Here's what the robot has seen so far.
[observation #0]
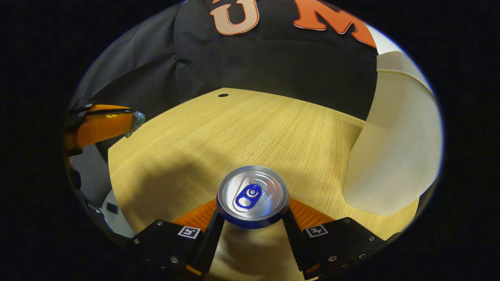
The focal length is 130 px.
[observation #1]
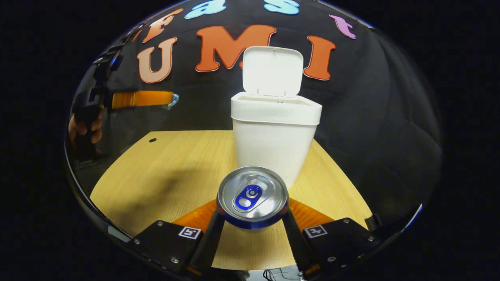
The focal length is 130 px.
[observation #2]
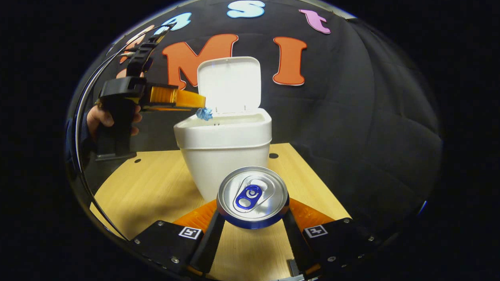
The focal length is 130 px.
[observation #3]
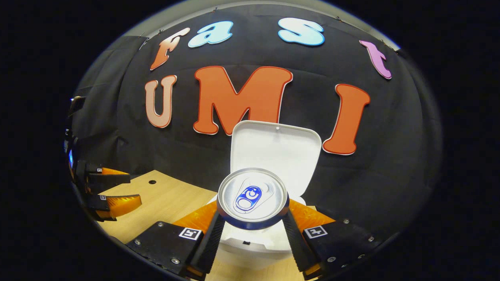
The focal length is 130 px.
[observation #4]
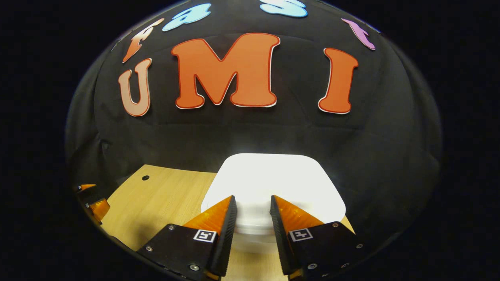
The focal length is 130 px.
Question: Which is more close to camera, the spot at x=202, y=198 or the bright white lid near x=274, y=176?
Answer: bright white lid near x=274, y=176

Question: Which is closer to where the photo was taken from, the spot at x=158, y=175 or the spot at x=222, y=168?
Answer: spot at x=222, y=168

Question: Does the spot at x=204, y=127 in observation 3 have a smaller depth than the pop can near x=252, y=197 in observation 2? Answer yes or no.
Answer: no

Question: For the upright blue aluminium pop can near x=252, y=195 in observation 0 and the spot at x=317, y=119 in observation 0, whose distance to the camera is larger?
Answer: spot at x=317, y=119 in observation 0

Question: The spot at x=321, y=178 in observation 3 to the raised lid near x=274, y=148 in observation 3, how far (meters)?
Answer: 0.364

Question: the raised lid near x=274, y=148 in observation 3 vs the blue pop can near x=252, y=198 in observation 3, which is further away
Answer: raised lid

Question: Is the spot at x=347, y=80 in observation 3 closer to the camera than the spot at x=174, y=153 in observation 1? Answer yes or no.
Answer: yes

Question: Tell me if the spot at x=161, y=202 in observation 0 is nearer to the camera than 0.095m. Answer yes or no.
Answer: no

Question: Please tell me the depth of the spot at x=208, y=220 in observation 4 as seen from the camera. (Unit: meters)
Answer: 0.086

